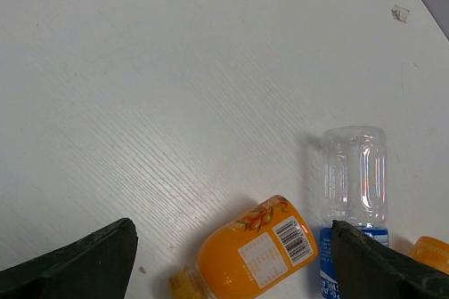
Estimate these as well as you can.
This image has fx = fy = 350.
- So, is the orange cap at [430, 251] currently left of my fingers? Reply YES or NO.
= NO.
- Given a maximum fingertip travel of 40 centimeters, is the blue label at [329, 285] within reach of the gripper? Reply YES or NO.
= YES.
- Would a person carrying the orange cap at [430, 251] over to the bottle at [254, 252] have to move it toward the right or the left side of the photo?
= left
- Is 2.3 centimeters of forward travel too little to carry the fingertips to the point where they line up with the bottle at [254, 252]? Reply YES or NO.
= YES.
- Moving the gripper 4 centimeters ahead, are its fingertips carried past the orange cap at [430, 251]? Reply YES or NO.
= NO.
